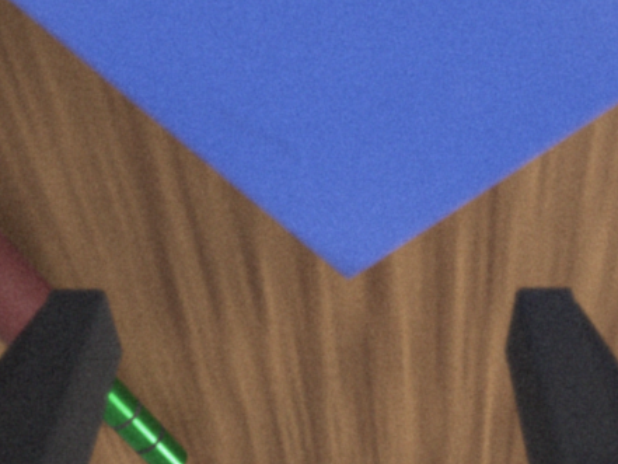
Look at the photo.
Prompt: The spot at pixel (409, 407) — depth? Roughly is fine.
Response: Close to 14 cm.

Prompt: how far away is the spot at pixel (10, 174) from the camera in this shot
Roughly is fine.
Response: Somewhere near 11 cm.

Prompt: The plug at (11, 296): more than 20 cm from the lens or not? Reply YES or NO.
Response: NO

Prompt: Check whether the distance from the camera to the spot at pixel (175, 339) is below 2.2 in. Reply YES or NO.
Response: NO

